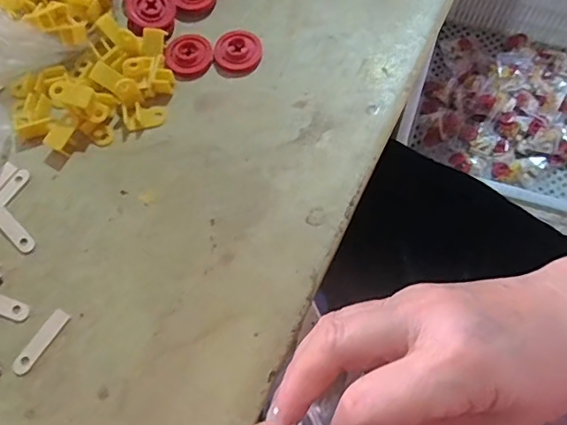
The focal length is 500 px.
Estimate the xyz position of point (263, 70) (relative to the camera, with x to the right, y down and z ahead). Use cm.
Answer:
(-1.3, -9.6, 34.0)

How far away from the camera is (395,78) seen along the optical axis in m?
0.332

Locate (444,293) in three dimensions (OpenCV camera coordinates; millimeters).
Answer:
(66, 33, 204)

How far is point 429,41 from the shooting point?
34.4 cm

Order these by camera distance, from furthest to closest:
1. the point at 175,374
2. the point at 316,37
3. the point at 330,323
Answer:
the point at 316,37 > the point at 175,374 > the point at 330,323

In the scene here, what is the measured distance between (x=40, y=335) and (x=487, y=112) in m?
1.060

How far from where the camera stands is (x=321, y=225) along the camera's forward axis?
0.298 metres

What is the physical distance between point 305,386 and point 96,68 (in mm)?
244

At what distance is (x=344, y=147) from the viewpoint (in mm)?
315

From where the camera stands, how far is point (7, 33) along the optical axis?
31.2cm

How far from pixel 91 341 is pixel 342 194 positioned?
0.547 ft

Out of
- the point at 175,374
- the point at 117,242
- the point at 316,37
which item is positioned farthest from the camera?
the point at 316,37

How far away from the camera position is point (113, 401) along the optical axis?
0.877ft

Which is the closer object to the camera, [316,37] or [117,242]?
[117,242]

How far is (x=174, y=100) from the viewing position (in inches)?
13.13

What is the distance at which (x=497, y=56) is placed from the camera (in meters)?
1.174

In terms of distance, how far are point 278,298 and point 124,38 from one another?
19.9cm

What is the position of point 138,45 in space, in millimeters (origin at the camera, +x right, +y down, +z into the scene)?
(-97, -111, 333)

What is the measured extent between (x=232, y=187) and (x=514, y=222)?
0.272 meters

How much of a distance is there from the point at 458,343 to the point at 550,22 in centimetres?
124.3

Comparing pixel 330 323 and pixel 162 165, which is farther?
pixel 162 165

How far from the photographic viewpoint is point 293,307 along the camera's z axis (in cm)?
28.1

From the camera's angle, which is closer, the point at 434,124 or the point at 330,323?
the point at 330,323
